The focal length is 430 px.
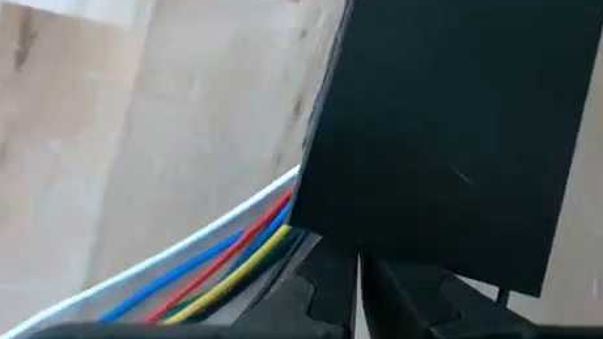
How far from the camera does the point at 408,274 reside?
2.89 inches

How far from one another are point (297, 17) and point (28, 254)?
4.25 inches

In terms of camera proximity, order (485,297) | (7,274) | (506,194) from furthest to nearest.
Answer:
(7,274) > (506,194) > (485,297)

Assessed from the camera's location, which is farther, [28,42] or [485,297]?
[28,42]

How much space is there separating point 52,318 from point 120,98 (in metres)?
0.067

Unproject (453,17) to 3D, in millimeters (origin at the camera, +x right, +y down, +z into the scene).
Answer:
(32, -32, 87)

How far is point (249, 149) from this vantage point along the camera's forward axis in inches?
5.17

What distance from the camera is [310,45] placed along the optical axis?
0.135 metres

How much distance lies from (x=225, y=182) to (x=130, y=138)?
3.2cm

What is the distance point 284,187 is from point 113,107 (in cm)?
5.8

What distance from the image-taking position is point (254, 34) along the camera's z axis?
134 millimetres

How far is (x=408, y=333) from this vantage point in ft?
0.218

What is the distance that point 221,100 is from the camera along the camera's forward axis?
132 millimetres

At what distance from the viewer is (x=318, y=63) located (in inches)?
5.28

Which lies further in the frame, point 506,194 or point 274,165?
point 274,165

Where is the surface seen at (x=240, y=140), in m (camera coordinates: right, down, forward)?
(-0.019, -0.009, 0.131)

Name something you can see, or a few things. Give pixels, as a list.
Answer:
- cables (182, 266)

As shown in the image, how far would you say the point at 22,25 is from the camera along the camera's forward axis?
0.130 meters
